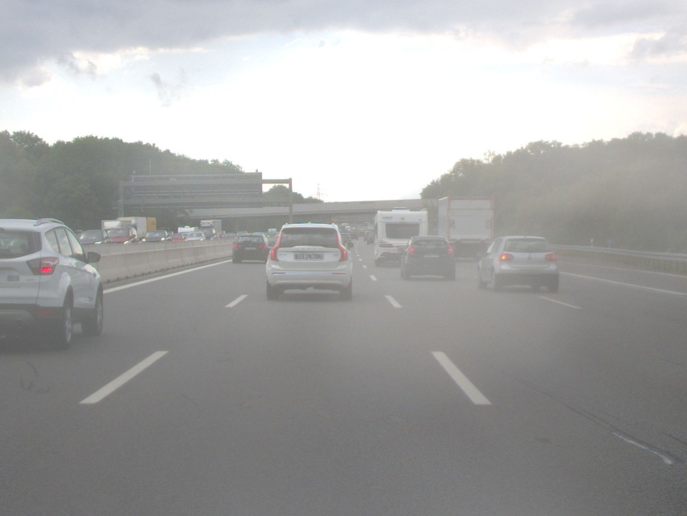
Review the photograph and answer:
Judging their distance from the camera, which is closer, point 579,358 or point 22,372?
point 22,372

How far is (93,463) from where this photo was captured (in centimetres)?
1009

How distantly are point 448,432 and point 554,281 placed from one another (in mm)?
27265

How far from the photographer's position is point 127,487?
9.16m

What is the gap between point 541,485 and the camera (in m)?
9.22

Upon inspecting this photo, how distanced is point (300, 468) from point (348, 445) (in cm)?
114

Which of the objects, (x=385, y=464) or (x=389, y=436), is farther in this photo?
(x=389, y=436)

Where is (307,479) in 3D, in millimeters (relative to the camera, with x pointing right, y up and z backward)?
(-223, -1349, -9293)

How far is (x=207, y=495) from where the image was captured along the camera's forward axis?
878 cm

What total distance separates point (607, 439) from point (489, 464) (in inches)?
65.1

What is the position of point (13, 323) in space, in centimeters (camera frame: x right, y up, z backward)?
(-373, -73, -1705)

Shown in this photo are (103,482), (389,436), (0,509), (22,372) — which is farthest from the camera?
(22,372)

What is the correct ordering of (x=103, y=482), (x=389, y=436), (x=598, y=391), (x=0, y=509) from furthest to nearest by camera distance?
(x=598, y=391) > (x=389, y=436) > (x=103, y=482) > (x=0, y=509)

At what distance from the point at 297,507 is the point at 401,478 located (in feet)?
3.85

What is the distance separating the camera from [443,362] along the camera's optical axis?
58.7ft

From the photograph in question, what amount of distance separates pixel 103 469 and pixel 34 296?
7683 mm

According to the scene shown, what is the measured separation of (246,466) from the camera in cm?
986

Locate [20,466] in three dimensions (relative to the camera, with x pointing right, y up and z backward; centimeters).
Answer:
(-210, -134, -981)

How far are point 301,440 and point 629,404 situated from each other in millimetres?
3798

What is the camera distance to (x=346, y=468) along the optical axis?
9794 mm

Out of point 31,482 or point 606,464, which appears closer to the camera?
point 31,482

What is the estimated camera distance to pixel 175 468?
32.0 ft

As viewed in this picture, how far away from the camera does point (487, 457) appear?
10.3m
